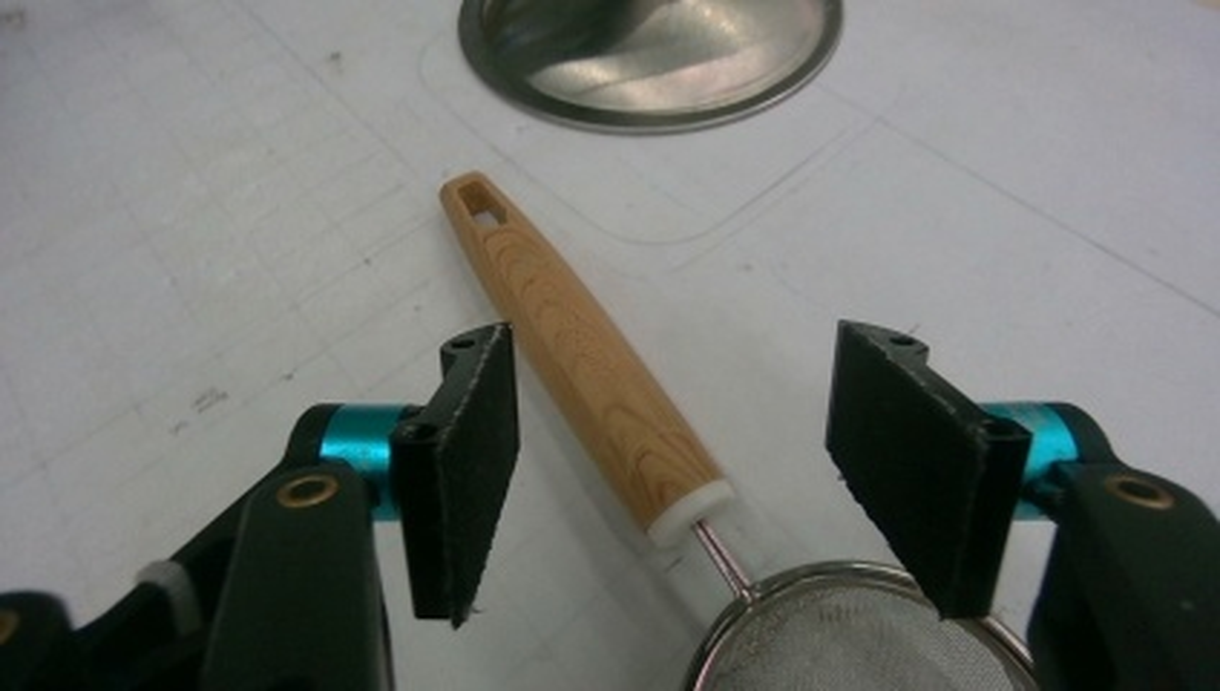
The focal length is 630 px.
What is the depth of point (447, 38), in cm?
24.2
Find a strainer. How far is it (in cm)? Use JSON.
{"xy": [832, 626], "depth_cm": 12.8}
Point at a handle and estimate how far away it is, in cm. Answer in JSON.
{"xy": [643, 441], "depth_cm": 13.1}
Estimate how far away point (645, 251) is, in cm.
18.2
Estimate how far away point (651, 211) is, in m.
0.190
